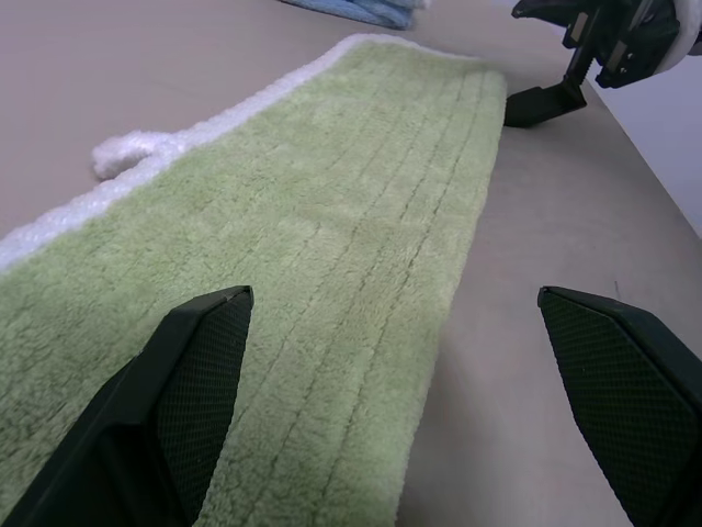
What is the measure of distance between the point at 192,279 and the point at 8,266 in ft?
0.143

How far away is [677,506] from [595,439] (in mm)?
19

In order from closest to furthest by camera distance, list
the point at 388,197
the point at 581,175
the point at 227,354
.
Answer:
1. the point at 227,354
2. the point at 388,197
3. the point at 581,175

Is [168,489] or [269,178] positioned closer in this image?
[168,489]

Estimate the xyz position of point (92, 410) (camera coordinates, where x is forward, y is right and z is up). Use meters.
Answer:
(0.057, -0.034, -0.019)

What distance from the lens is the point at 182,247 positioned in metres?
0.121

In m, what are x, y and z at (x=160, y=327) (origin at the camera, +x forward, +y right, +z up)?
(0.069, -0.031, -0.010)

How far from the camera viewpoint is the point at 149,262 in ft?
0.400

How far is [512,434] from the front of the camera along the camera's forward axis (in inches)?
4.87

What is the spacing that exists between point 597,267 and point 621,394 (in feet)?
0.469

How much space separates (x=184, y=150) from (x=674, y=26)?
0.237m

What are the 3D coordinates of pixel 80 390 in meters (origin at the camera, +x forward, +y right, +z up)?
(0.089, -0.056, -0.026)

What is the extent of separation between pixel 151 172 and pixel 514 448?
0.146 meters

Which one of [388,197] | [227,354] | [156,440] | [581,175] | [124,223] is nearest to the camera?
[156,440]

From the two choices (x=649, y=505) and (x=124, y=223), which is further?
(x=124, y=223)

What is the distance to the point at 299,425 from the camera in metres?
0.097

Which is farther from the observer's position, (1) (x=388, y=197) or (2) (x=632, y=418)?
(1) (x=388, y=197)

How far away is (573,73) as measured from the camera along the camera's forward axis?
260 mm

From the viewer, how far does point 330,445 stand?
98 millimetres

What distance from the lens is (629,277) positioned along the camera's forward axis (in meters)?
0.197

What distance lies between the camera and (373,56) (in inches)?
11.63

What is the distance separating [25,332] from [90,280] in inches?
0.78

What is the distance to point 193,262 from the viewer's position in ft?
0.430
